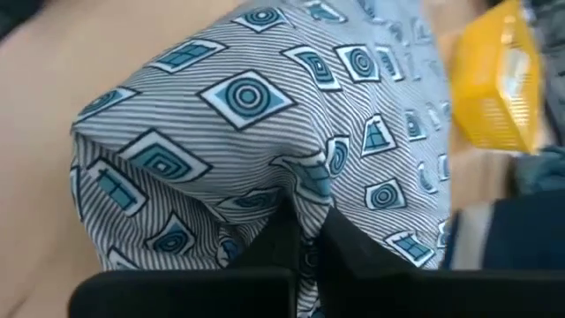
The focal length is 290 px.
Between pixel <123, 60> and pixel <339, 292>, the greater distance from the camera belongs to pixel <123, 60>.
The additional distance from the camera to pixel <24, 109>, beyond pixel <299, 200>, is 21 mm.
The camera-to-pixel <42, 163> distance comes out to 109 mm.
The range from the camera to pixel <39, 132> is 109 mm.
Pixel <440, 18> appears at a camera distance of 331 mm.
